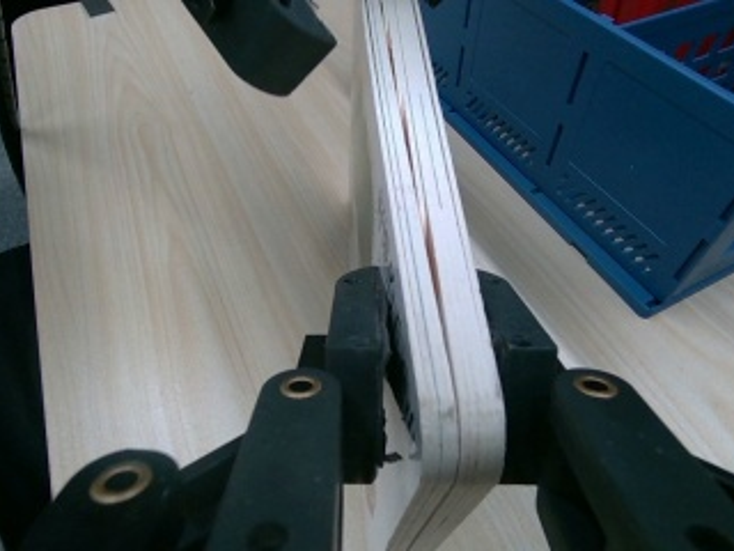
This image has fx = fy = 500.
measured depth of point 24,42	38.6 centimeters.
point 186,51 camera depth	37.2 centimeters.
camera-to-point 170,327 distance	22.3 centimeters.
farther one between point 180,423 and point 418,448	Point 180,423.
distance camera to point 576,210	24.5 centimeters.
